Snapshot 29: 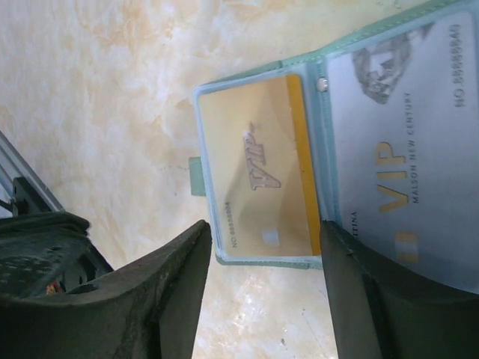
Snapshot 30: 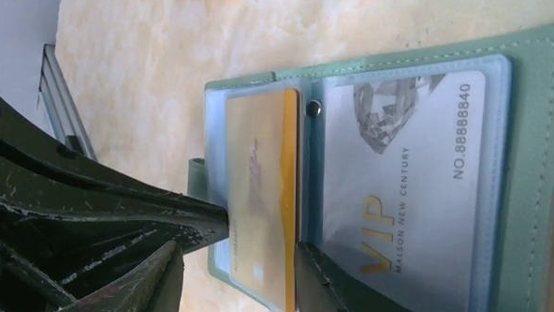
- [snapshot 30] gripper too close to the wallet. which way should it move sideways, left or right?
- Left
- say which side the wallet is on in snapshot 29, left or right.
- Right
